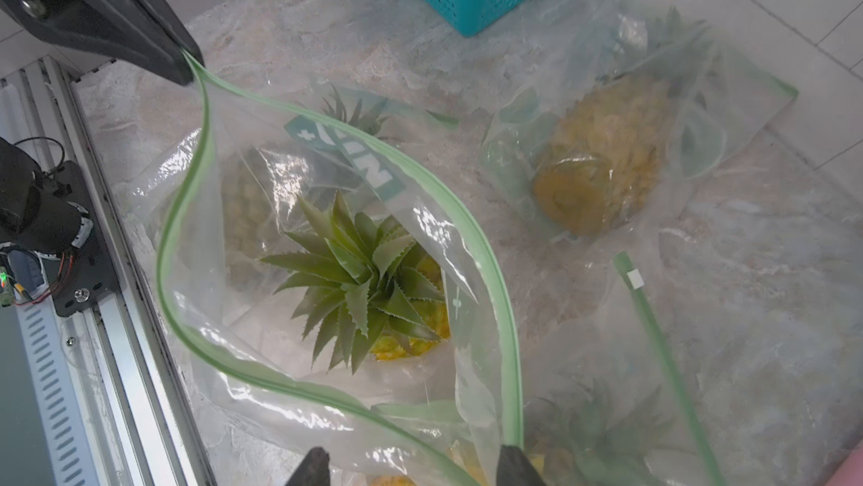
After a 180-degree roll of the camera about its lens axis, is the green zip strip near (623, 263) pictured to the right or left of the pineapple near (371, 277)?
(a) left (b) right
a
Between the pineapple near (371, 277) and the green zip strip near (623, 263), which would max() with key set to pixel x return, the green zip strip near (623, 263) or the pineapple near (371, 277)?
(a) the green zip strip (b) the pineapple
a
